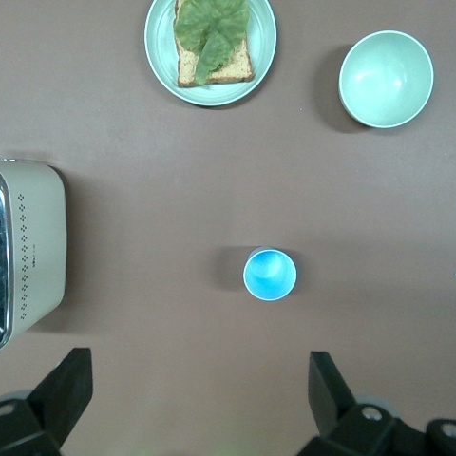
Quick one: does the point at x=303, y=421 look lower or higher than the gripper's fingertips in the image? lower
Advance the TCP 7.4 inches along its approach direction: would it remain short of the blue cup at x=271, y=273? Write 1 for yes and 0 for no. 1
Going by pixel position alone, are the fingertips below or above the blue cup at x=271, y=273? below
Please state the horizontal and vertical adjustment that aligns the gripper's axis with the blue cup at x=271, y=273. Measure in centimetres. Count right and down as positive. [+8.6, +4.4]
